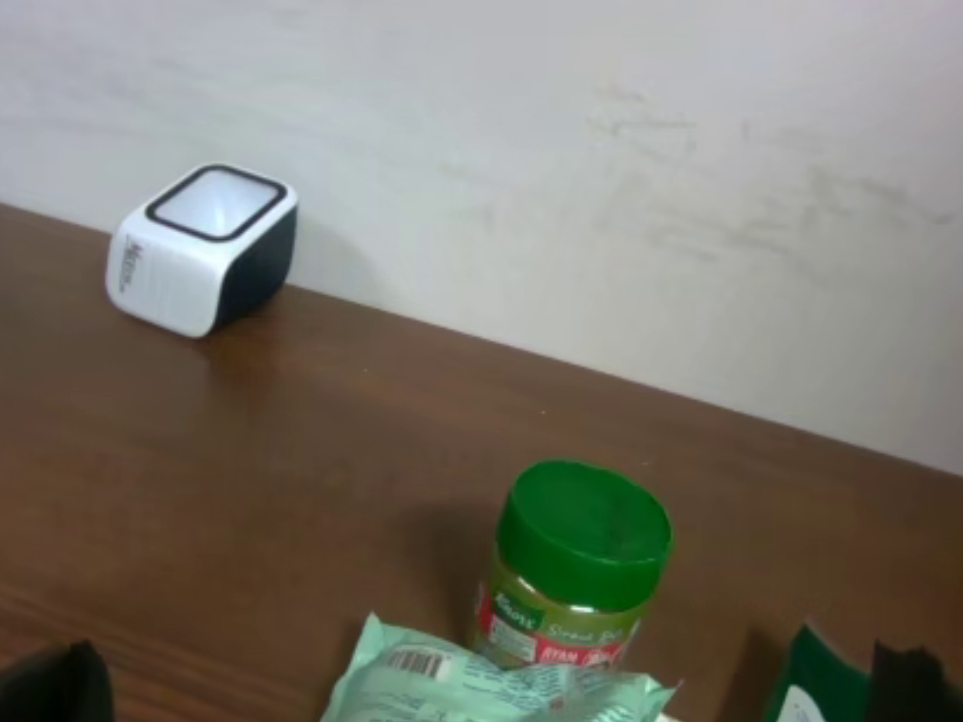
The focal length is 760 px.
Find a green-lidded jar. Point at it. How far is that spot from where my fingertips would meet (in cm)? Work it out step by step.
Where the fingertips would meet: at (463, 696), depth ~ 9.5 cm
Green-lidded jar: at (583, 524), depth ~ 28.3 cm
Ahead = object depth - fingertip depth = 28.3 - 9.5 = 18.8 cm
Right of the fingertips ~ 4.4 cm
Down from the fingertips ~ 0.5 cm
Distance = sqrt(ahead**2 + right**2 + down**2) = sqrt(18.8**2 + 4.4**2 + 0.5**2) = 19.3 cm
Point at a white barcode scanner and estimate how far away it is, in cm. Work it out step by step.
Position in the image: (204, 244)
Edges: (124, 222), (286, 276)
Apparent size = sqrt((286 - 124)**2 + (276 - 222)**2) = 171 px
Physical size ~ 12.0 cm
Depth = focal length * physical size / apparent size = 760 * 12.0 / 171 = 53.3 cm
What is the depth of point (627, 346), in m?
0.615
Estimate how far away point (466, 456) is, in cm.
46.9
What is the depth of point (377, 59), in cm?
55.1
